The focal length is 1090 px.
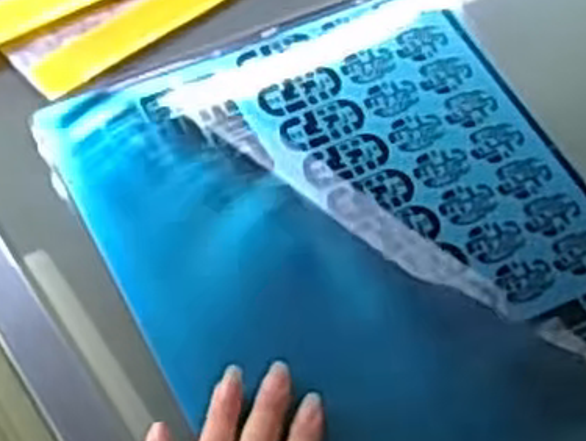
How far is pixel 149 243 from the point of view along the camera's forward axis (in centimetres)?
62.6

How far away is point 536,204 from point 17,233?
30.1 cm

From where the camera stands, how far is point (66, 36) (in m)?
0.696

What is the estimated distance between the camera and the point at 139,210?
2.088 ft

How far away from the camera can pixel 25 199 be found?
0.633 meters

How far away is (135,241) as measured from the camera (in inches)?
24.60

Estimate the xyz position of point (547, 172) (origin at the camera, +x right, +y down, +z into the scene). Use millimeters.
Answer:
(149, -27, 662)

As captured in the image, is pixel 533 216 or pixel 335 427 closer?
pixel 335 427

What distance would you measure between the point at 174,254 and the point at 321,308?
0.092 metres

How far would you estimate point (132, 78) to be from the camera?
681 millimetres

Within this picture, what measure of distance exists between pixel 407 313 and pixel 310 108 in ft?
0.524

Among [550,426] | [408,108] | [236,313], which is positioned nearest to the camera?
[550,426]

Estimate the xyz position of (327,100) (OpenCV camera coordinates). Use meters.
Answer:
(0.020, -0.072, 0.681)

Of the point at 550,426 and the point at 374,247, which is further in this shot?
the point at 374,247

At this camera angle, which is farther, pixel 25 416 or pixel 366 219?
pixel 366 219

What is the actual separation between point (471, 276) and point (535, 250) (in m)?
0.045

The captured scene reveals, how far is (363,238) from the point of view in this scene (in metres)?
0.621

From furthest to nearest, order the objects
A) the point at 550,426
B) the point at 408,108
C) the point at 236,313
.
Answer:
the point at 408,108 > the point at 236,313 > the point at 550,426

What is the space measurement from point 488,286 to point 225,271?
14.6 centimetres

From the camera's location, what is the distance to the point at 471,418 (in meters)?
0.547

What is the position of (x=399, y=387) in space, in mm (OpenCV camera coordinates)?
(54, 85, 556)

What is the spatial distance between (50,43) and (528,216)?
0.311 metres

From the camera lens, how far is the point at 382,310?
1.917 feet
